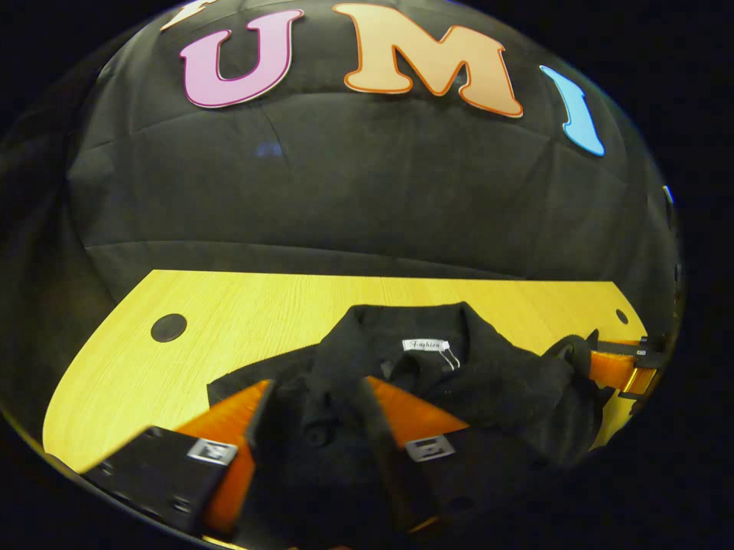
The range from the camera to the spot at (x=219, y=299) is 0.248 metres.
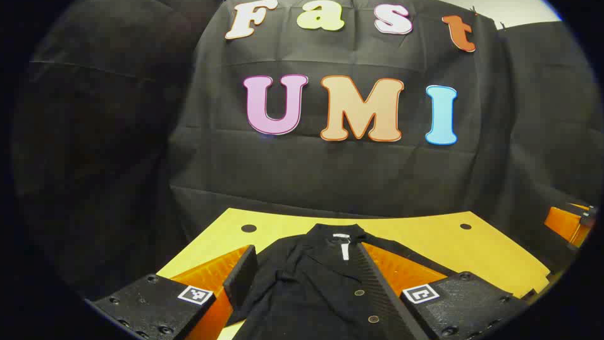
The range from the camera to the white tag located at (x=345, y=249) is 0.495 metres.
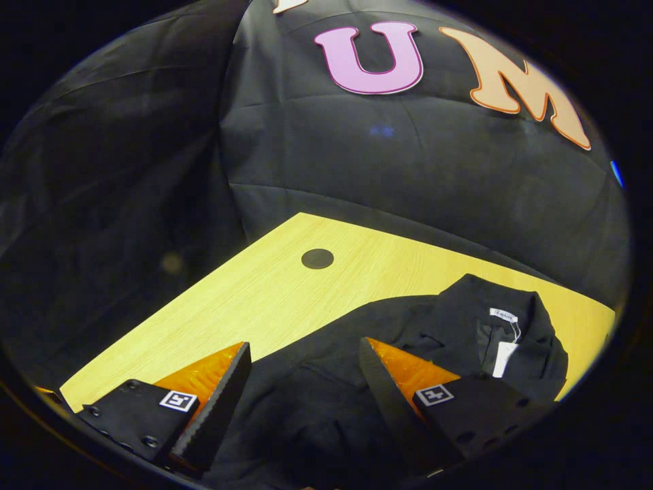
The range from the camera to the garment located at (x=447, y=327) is 0.203 metres.
